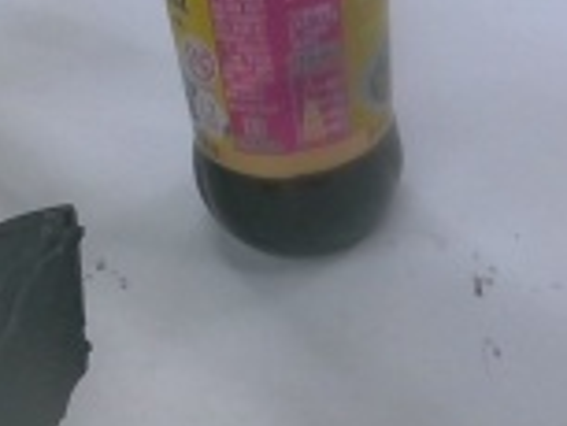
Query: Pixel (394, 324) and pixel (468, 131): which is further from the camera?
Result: Pixel (468, 131).
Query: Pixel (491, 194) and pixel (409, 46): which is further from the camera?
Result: Pixel (409, 46).
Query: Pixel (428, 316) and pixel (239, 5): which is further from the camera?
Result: Pixel (428, 316).
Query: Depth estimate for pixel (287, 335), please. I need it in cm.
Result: 22.9 centimetres.
